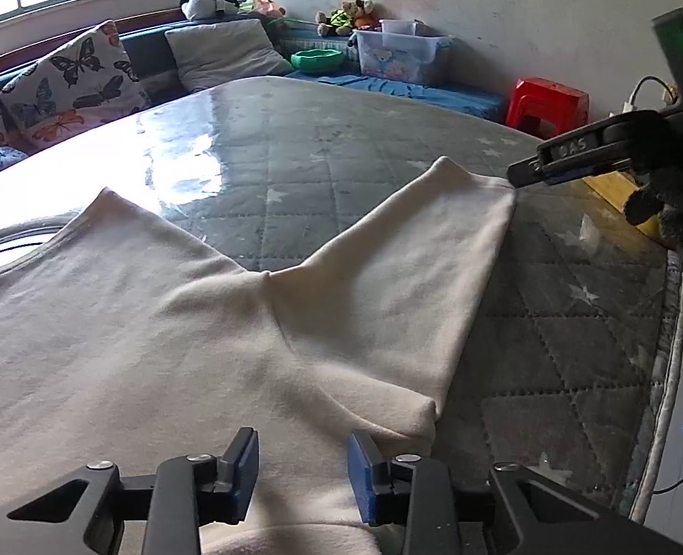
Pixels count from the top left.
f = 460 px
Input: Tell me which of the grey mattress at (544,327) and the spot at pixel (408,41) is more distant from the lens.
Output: the spot at pixel (408,41)
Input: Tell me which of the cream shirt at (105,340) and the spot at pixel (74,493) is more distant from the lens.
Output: the cream shirt at (105,340)
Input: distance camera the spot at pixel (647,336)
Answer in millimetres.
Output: 236 millimetres
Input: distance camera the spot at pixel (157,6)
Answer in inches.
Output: 98.6 inches
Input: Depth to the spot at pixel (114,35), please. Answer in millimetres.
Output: 1712 millimetres
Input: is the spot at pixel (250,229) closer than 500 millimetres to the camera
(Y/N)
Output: Y
